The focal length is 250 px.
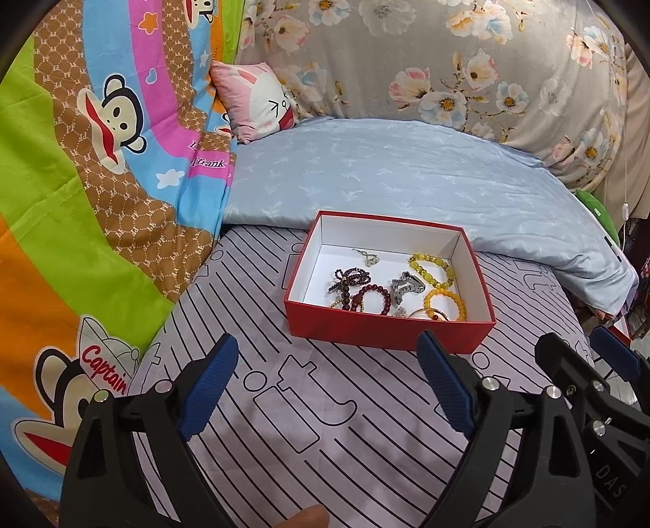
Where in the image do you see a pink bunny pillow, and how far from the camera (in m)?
[260,101], 0.746 m

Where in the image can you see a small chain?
[365,255]

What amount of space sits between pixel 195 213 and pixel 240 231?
3.82 inches

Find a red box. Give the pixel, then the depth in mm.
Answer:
(386, 331), 245 mm

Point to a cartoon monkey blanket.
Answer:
(81, 182)

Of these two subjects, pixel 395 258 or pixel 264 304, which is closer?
pixel 264 304

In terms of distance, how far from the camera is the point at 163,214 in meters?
0.37

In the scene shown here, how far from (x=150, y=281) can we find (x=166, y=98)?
44.4 centimetres

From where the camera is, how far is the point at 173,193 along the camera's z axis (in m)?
0.40

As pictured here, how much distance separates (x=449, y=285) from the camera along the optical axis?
0.34 m

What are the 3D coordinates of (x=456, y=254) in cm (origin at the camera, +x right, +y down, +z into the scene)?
(20.7, -1.4, 35.5)

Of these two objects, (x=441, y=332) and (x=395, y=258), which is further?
(x=395, y=258)

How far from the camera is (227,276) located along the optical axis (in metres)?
0.36

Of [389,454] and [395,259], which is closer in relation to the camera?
[389,454]

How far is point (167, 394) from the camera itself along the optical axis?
6.0 centimetres

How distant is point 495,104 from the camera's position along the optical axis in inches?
29.07

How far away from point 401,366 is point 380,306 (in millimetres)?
89

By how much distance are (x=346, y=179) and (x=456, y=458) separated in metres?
0.53

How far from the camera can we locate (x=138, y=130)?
0.35 meters

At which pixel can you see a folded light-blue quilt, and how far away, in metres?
(406, 174), 0.565 metres

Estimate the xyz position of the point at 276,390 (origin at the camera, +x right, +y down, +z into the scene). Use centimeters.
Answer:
(-5.1, 13.3, 23.6)

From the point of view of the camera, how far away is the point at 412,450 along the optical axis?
7.15 inches
